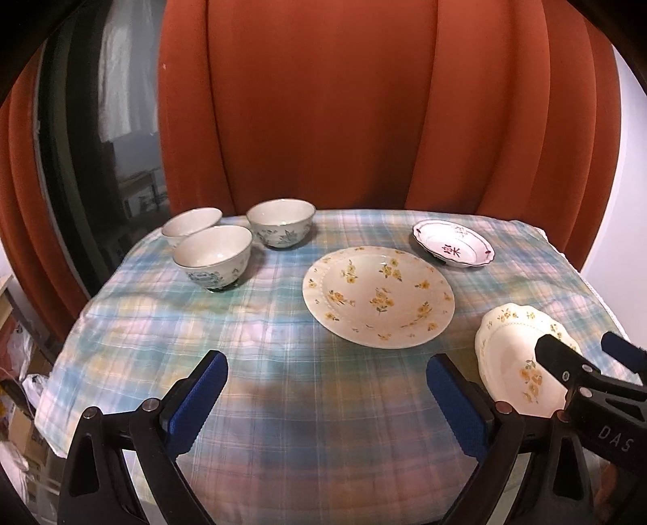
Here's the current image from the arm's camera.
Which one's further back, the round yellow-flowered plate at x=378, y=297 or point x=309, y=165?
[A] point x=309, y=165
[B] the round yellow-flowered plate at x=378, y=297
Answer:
A
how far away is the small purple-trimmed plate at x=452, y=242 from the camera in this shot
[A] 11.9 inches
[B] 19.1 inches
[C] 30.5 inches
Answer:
B
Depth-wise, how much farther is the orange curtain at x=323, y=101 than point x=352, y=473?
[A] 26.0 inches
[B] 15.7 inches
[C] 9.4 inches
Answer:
C
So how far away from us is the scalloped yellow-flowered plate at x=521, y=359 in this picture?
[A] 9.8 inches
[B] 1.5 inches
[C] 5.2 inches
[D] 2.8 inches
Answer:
A
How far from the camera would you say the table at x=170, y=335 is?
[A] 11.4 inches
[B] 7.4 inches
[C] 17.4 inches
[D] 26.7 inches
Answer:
A
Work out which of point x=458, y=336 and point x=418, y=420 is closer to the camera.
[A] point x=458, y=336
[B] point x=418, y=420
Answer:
B
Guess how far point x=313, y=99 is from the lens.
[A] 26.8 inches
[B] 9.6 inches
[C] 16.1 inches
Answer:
C
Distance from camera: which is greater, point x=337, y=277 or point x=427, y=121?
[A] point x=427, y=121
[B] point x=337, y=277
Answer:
A
